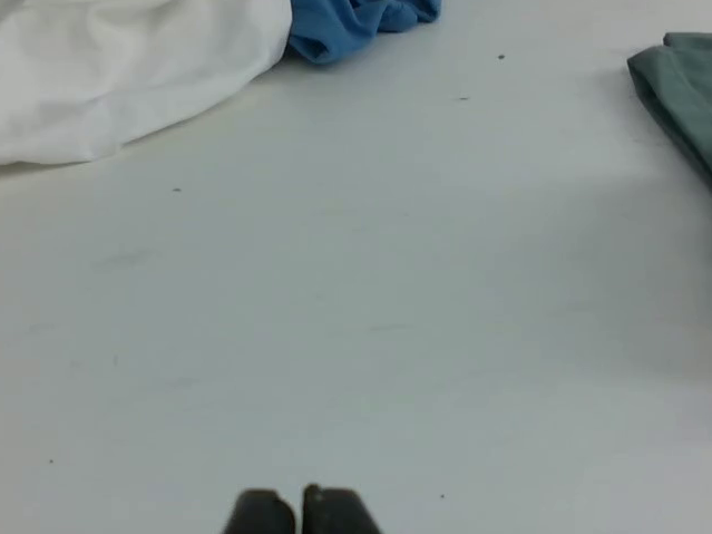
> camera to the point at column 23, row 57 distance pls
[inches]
17 in
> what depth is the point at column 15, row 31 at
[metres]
0.43 m
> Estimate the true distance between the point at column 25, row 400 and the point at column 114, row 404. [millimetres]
29 mm
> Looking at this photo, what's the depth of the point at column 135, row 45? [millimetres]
462 mm
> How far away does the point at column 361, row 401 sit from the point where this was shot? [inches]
12 in
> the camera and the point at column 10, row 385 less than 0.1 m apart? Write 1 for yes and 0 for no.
0
